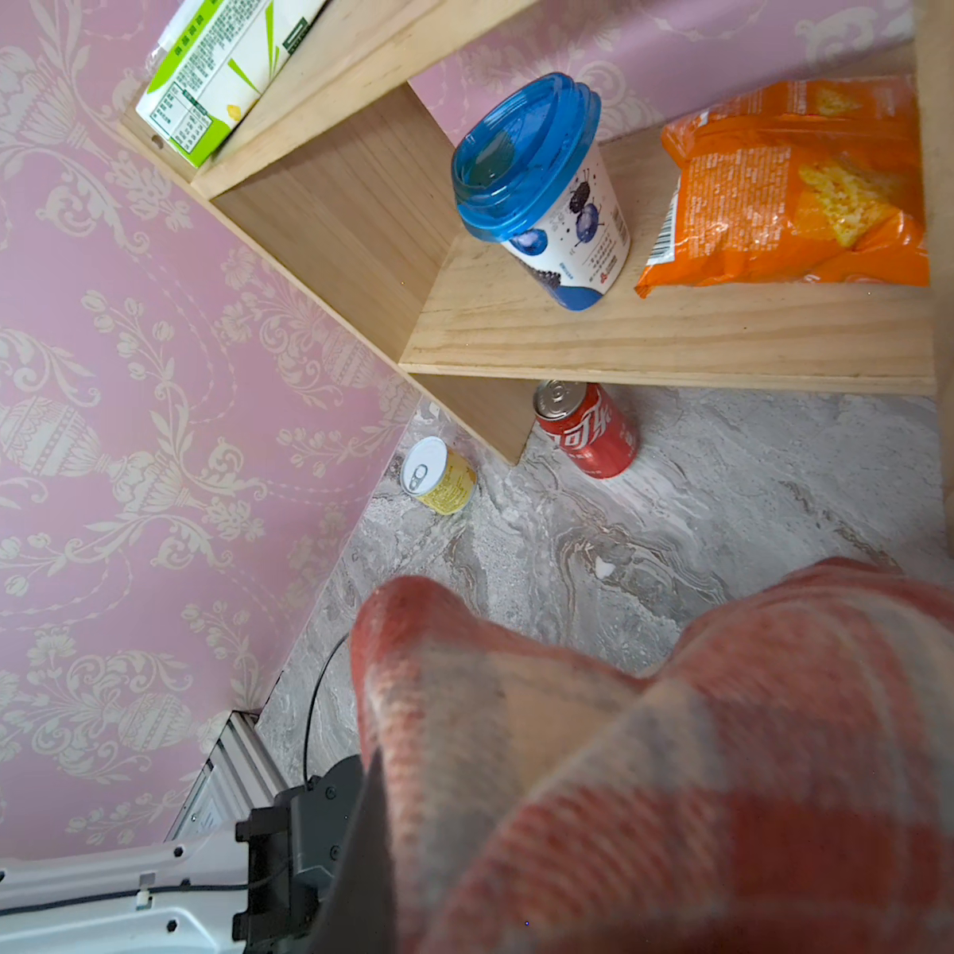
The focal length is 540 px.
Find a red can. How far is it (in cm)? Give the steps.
Position in the image: (589, 428)
Endpoints: (560, 447), (612, 401)
Size in the image = sqrt((612 - 560)**2 + (447 - 401)**2) = 69 px
True size ~ 6.0 cm
Distance from the camera = focal length * true size / size in the image = 540 * 6.0 / 69 = 47.0 cm
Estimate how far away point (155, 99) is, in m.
0.316
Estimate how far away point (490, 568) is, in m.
0.607
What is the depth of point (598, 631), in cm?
49.7
